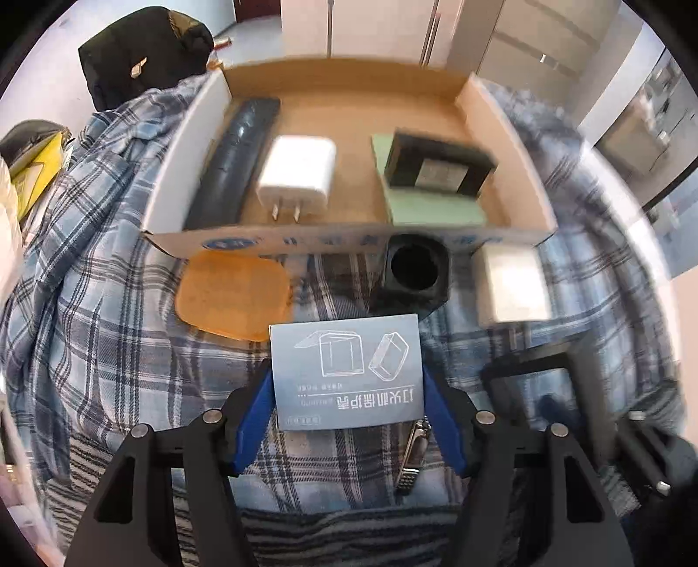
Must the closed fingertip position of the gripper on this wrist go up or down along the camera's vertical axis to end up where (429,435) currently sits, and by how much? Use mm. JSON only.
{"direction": "down", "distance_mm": 40}

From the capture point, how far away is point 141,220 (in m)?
0.142

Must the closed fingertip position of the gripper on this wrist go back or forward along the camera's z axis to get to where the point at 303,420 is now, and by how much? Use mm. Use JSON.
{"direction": "back", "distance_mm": 31}

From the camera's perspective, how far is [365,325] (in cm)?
11.2

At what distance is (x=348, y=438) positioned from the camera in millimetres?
123

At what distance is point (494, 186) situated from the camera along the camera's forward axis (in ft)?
0.600

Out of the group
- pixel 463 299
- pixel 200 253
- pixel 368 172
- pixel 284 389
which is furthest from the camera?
pixel 368 172

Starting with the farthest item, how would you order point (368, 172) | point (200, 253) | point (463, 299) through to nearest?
1. point (368, 172)
2. point (463, 299)
3. point (200, 253)

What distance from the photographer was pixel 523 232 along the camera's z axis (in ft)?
0.431

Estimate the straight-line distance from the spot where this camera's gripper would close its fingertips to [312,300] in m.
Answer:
0.040

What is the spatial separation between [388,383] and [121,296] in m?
0.167

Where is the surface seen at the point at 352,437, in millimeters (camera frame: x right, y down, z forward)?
(2, 73, 123)

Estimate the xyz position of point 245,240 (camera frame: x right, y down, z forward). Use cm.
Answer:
(-5.2, -2.7, 12.7)

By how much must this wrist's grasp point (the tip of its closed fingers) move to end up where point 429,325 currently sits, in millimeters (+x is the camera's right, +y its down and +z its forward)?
(46, -17, 16)

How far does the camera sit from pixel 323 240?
0.442 ft

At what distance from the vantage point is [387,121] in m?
0.194

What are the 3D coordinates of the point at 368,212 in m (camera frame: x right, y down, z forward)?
(0.013, -0.052, 0.164)

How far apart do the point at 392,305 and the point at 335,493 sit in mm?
104

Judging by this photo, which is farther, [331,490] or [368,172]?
[368,172]

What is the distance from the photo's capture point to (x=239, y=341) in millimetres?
132

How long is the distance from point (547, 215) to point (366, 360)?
0.477 ft

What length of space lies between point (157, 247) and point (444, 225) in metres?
0.159

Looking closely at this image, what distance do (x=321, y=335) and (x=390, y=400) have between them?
3.9 cm

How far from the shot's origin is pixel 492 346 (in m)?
0.145

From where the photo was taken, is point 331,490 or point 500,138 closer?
point 331,490

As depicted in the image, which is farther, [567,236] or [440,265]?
[567,236]

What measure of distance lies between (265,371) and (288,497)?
76 millimetres
